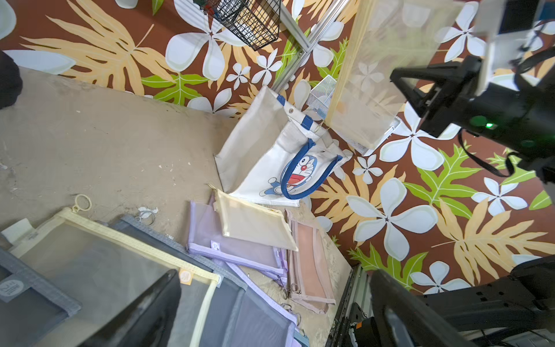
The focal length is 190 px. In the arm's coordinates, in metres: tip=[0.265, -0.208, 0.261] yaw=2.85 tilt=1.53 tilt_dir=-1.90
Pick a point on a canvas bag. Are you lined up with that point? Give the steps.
Canvas bag: at (278, 157)
Where the gripper would land if lowered vertically: below the image
Gap right in the image ≈ 0.072 m
Gap up in the image ≈ 0.354 m
Image right, in the arm's axes = (cos(yaw), sin(yaw)) = (cos(2.85), sin(2.85)) = (-0.958, 0.287)
Image up, in the arm's axes = (-sin(yaw), cos(yaw)) = (-0.287, -0.958)
Move = gap right · image right + gap up · image up = 0.072 · (-0.958, 0.287) + 0.354 · (-0.287, -0.958) = (-0.171, -0.318) m
New position = tip + move = (0.265, -0.208) + (-0.171, -0.318) = (0.094, -0.526) m
Length of the move = √((-0.171)² + (-0.318)²) = 0.361 m
Lined up (within 0.02 m)? 0.361 ≥ 0.02, so no
